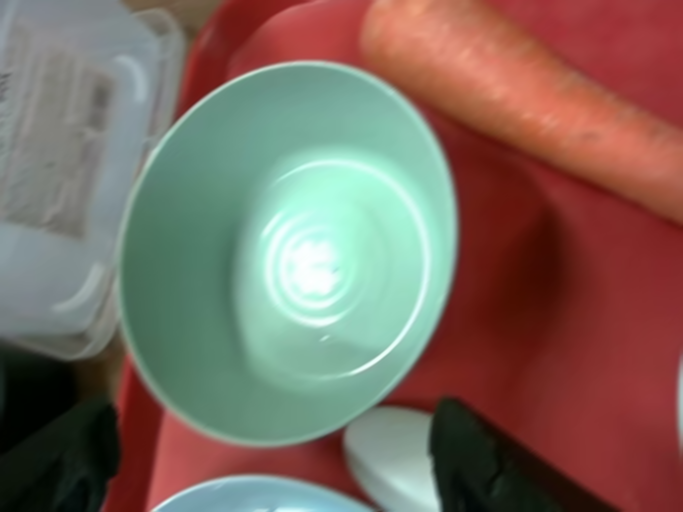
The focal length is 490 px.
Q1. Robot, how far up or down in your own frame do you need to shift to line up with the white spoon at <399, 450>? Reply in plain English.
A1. Around 5.2 cm down, I think.

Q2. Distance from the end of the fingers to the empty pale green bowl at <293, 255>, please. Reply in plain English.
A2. Estimated at 10.4 cm.

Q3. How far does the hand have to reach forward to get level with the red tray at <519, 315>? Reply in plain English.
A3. 5.8 cm from the fingertips.

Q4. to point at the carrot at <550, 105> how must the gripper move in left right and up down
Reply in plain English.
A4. Move 7.8 cm to the right and 4.8 cm up to align with the carrot at <550, 105>.

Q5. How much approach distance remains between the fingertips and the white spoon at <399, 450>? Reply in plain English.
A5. Around 3.9 cm to go.

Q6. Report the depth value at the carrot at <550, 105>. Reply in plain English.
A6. About 13.8 cm from the camera.

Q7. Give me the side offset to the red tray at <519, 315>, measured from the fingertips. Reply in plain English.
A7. Approximately 7.7 cm to the right.

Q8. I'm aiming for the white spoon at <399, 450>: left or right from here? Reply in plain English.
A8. I'd say right.

